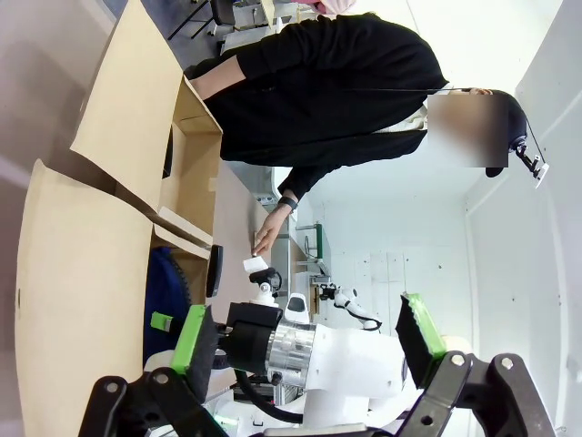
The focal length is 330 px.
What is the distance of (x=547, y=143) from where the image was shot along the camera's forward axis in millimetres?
1687

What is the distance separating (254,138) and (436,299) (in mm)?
2921

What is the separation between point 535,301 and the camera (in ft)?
6.168

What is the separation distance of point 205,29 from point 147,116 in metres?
2.529

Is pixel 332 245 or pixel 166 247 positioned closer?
pixel 166 247

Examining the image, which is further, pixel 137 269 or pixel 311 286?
pixel 311 286

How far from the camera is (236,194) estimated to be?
0.958 m

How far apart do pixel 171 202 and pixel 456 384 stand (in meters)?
0.591

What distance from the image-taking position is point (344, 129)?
0.816 metres

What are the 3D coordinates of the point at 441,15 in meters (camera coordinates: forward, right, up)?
(1.699, 0.986, 1.356)

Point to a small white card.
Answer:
(255,264)

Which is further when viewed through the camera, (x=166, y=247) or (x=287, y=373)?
(x=166, y=247)

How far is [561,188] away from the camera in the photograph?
158.2 centimetres

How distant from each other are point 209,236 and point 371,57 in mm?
553

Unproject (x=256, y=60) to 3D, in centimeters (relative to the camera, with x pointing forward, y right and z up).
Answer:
(71.9, -8.1, 38.7)

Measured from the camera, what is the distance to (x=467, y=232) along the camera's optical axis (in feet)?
10.446

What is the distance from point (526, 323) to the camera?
6.496 feet

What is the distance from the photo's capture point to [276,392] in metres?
1.909
